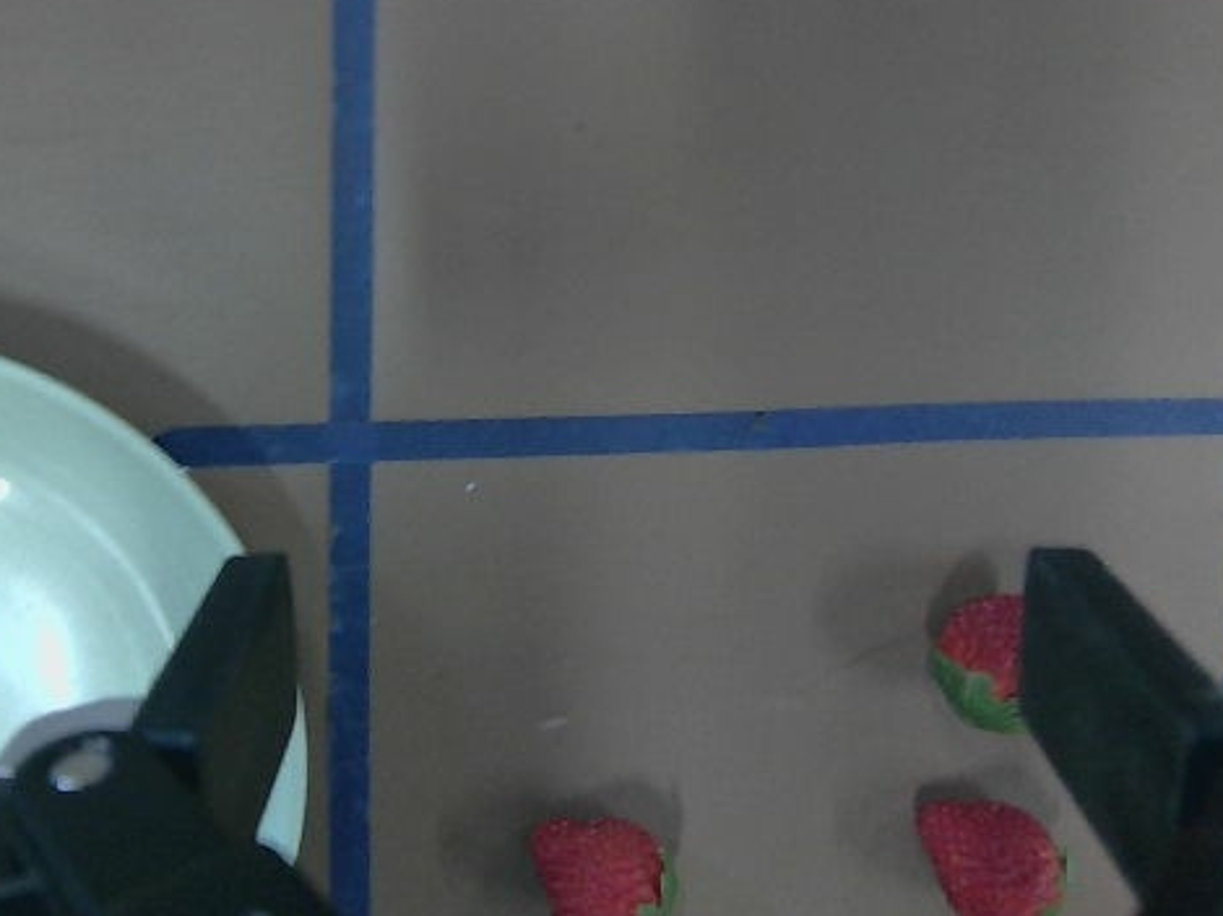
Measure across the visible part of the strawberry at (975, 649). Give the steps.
True size ≈ 3.1 cm
Opposite edges: (975, 597), (977, 727)
Size in pixels = √((977 − 975)² + (727 − 597)²) = 130 px
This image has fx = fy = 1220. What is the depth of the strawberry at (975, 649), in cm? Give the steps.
Distance from the camera = focal length × true size / size in pixels = 1220 × 3.1 / 130 = 29.1 cm
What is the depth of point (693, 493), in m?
0.30
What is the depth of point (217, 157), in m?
0.28
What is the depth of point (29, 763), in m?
0.10
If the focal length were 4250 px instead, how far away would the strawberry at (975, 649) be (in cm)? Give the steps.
Distance from the camera = focal length × true size / size in pixels = 4250 × 3.1 / 130 = 101.3 cm
